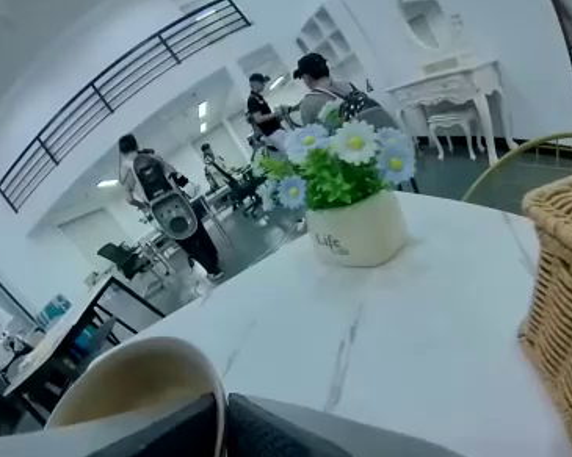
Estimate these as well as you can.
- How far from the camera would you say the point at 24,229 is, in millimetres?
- 3020 mm
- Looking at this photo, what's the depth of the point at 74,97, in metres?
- 3.113 m
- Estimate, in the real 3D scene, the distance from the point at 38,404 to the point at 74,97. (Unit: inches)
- 193.1 in
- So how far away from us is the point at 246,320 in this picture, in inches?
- 11.2 in
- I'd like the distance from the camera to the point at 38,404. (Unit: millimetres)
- 635 mm
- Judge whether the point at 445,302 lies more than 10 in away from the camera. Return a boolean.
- false
